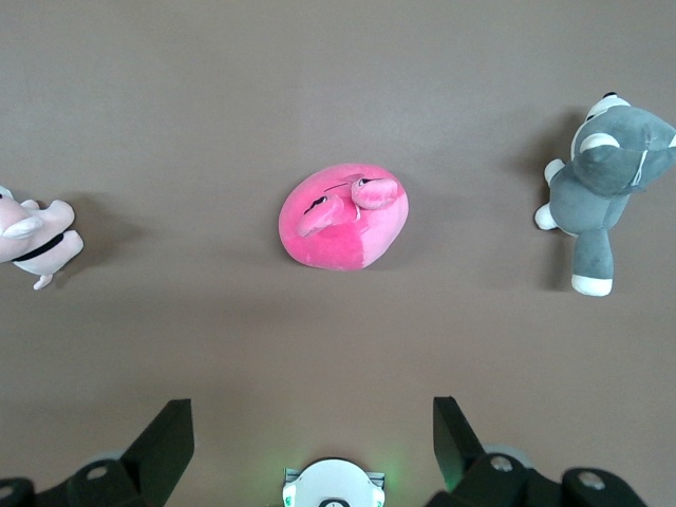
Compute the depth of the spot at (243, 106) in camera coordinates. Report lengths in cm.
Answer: 63.5 cm
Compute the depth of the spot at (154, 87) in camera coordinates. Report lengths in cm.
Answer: 62.9 cm
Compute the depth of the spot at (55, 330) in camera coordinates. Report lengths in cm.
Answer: 70.2 cm
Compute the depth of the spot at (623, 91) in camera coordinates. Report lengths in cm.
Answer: 63.0 cm
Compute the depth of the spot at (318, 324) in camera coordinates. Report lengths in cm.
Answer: 70.2 cm
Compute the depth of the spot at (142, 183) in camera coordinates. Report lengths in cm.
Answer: 65.7 cm
